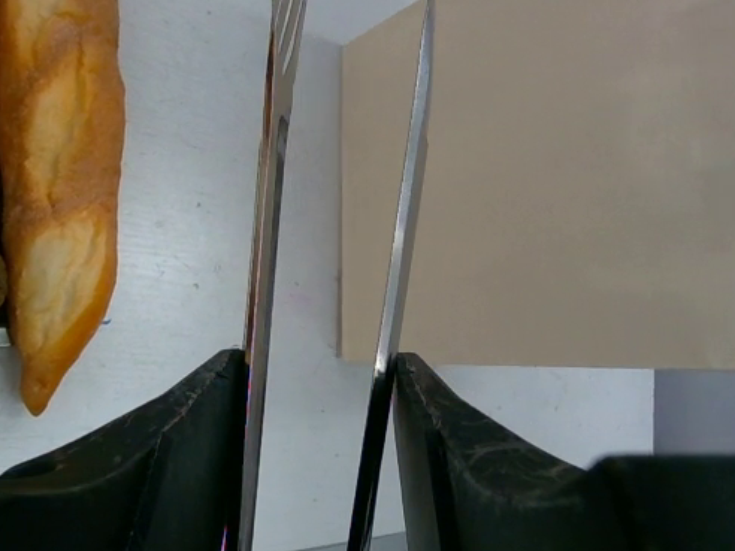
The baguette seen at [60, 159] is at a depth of 296 mm.
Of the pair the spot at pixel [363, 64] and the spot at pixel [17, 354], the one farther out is the spot at pixel [363, 64].
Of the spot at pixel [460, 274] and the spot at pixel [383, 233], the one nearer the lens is the spot at pixel [460, 274].
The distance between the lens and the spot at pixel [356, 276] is 454 mm.
